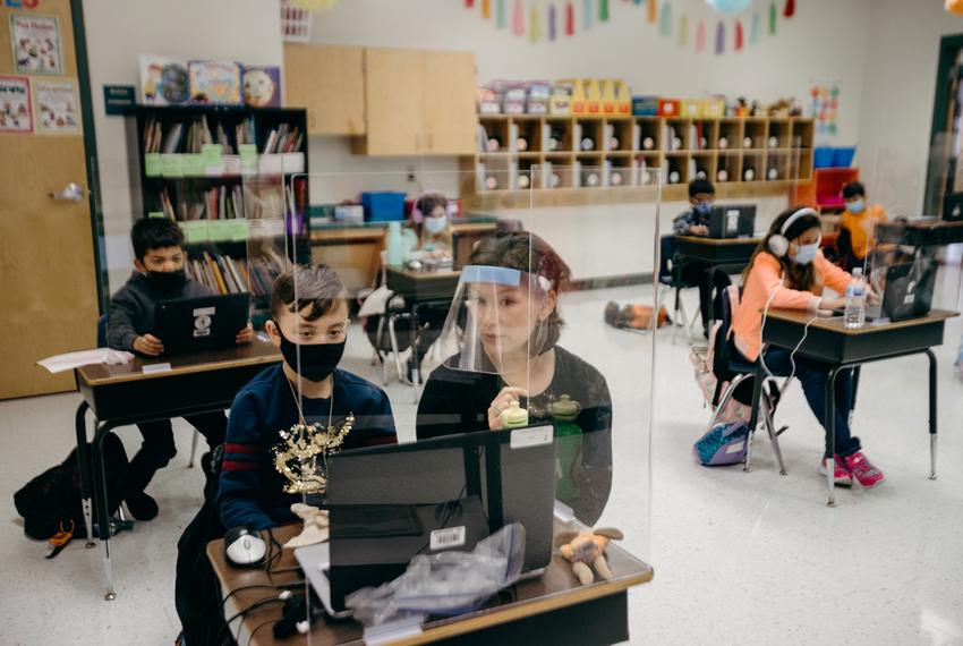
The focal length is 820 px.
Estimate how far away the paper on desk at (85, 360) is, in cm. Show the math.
Edges: (39, 366), (131, 354)
Actual size ≈ 31.6 cm
Apparent size = √((131 - 39)² + (366 - 354)²) = 93 px
Distance from the camera = focal length × actual size / apparent size = 820 × 31.6 / 93 = 278.6 cm
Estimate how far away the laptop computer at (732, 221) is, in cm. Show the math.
Edges: (708, 221), (754, 221)
Actual size ≈ 34.6 cm
Apparent size = 754 - 708 = 46 px
Distance from the camera = focal length × actual size / apparent size = 820 × 34.6 / 46 = 616.8 cm
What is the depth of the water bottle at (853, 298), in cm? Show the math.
Edges: (857, 268), (853, 328)
Actual size ≈ 24.5 cm
Apparent size = √((857 - 853)² + (328 - 268)²) = 60 px
Distance from the camera = focal length × actual size / apparent size = 820 × 24.5 / 60 = 334.8 cm
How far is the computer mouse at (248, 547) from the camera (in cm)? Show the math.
Edges: (224, 547), (267, 547)
Actual size ≈ 7.9 cm
Apparent size = 267 - 224 = 43 px
Distance from the camera = focal length × actual size / apparent size = 820 × 7.9 / 43 = 150.7 cm
